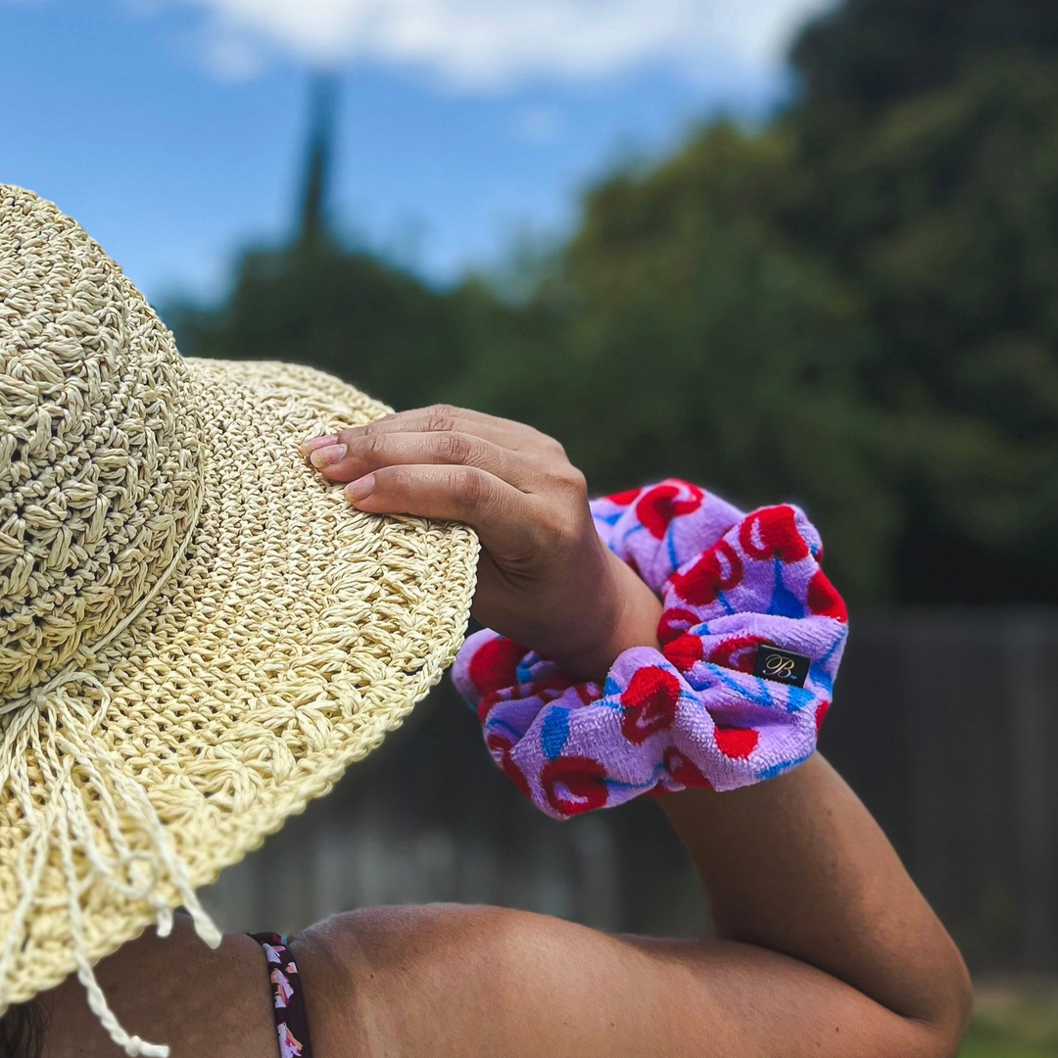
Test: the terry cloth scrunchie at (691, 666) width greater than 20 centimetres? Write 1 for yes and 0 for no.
0
